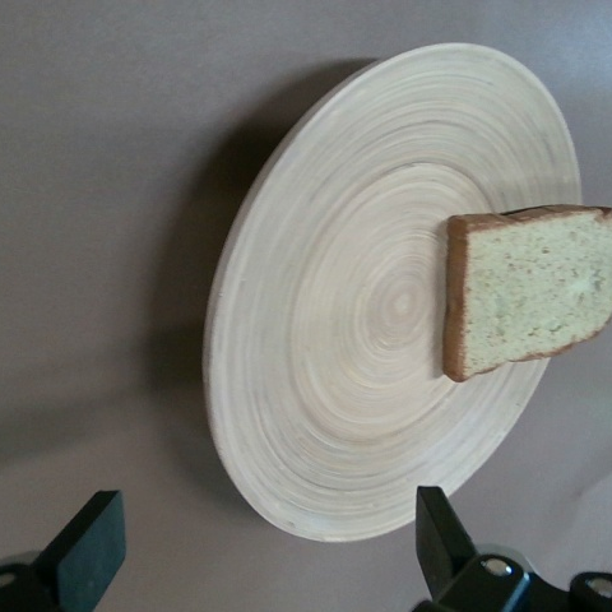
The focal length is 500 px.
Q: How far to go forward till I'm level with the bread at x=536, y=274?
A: about 176 mm
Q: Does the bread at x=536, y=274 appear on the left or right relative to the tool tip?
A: right
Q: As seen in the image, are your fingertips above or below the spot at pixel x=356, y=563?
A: above
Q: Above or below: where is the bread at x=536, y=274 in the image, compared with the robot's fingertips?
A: above
